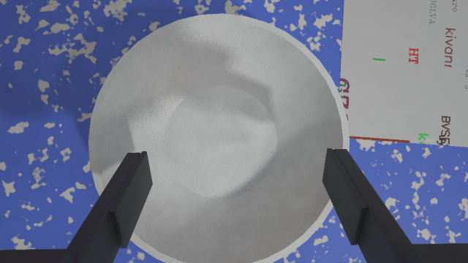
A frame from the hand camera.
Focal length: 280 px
Query: Check: the surface at (x=256, y=68) lies to the left of the end effector? Return a boolean.
Result: False
Query: quick check: the surface at (x=336, y=52) left or right of the tool tip
Result: My answer: right.
Query: My fingers need to get to the surface at (x=134, y=138). Left or right, up or down, forward or back, by how much each?
Result: 5.0 cm left, 0.1 cm up and 2.4 cm forward to get there.
Query: how far do I still have to push forward to be even with the bowl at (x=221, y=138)
Result: Around 3.5 cm to go.
Query: Forward gap along the approach axis between gripper tips and the surface at (x=336, y=52)?
Result: Roughly 6.7 cm ahead of the tips.
Query: Which direction, up or down in its own view, must the hand go to point right at the surface at (x=256, y=68)?
Result: Should be up.
Query: Would the gripper still be short of the surface at (x=256, y=68) after advancing 2 cm in the direction it points? Return a boolean.
Result: True
